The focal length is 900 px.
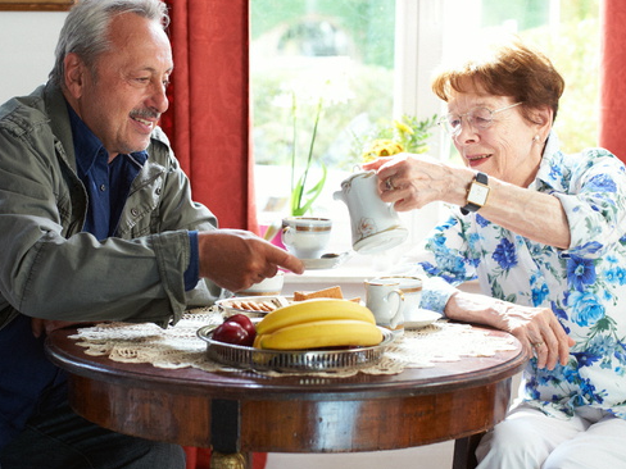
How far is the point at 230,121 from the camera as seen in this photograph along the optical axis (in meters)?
2.97

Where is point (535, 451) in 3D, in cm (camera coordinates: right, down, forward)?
(47, 46, 190)

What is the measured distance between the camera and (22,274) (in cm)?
154

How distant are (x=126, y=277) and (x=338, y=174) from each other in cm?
186

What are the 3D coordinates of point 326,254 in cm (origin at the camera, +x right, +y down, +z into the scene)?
(3, 4, 192)

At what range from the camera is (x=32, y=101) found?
75.5 inches

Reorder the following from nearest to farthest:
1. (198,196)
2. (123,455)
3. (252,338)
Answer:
(252,338), (123,455), (198,196)

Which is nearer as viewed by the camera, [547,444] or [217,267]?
[217,267]

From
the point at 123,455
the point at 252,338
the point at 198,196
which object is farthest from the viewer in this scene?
the point at 198,196

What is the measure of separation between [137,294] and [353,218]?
490mm

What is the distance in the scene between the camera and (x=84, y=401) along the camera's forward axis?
150cm

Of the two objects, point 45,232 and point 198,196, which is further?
point 198,196

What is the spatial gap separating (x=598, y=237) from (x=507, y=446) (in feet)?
1.58

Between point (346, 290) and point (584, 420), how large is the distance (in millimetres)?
1239

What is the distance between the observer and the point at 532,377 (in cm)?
212

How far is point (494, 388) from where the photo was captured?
152 cm

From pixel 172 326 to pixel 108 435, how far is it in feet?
1.11

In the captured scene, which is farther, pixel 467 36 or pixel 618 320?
pixel 467 36

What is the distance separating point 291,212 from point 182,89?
0.56 metres

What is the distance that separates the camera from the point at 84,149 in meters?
1.99

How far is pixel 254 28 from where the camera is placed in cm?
325

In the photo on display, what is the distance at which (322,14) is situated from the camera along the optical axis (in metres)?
3.29

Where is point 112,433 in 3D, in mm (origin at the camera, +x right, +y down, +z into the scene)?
(-441, 439, 1958)
